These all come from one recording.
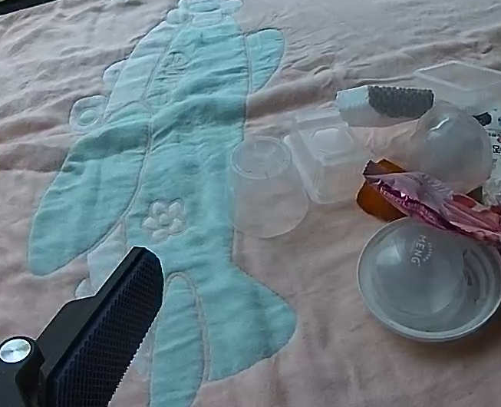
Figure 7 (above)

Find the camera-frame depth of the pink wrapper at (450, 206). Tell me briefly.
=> Its depth is about 28.9 centimetres.
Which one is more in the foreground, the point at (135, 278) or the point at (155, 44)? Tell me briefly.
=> Pretty sure it's the point at (135, 278).
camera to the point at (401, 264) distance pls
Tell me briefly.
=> Depth: 28.6 centimetres.
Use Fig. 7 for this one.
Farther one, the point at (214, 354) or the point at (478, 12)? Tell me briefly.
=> Farther: the point at (478, 12)
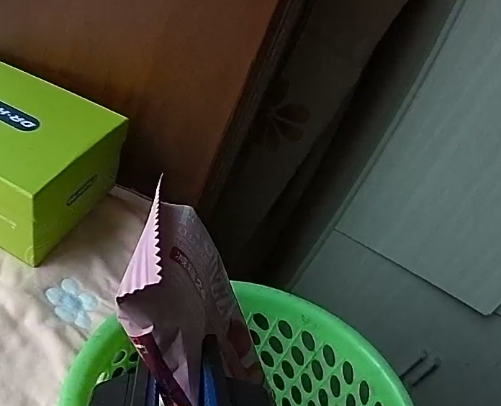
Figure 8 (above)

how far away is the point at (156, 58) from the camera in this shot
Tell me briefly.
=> Estimated at 39.6 centimetres.
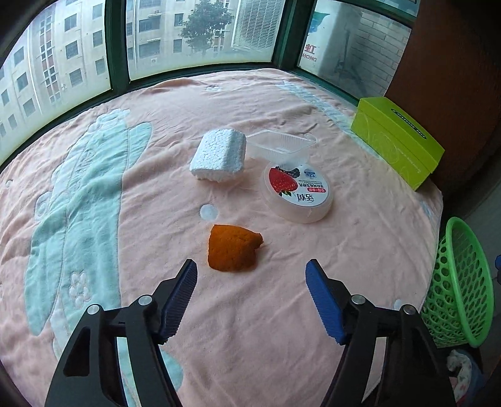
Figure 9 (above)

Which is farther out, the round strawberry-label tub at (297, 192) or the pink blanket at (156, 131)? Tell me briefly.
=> The pink blanket.
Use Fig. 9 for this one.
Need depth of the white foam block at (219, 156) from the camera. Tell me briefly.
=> 20.1 centimetres or so.
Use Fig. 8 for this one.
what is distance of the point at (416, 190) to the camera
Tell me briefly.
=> Approximately 65.9 centimetres.
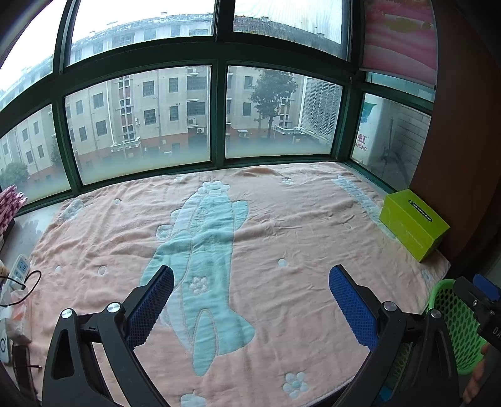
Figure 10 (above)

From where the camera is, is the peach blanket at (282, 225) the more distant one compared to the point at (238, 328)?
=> yes
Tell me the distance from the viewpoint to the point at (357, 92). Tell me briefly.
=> It's 69.0 centimetres away.
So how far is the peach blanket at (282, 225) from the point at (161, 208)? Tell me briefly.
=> Straight line: 33.5 centimetres.
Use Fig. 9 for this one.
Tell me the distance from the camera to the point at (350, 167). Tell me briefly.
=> About 28.4 centimetres.
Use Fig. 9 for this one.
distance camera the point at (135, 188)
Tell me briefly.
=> The camera is 20.5 centimetres from the point at (135, 188).
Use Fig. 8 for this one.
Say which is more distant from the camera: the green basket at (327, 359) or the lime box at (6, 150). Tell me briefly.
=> Looks like the green basket.
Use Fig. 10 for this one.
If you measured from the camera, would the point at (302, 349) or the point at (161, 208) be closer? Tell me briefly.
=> Pretty sure it's the point at (302, 349).
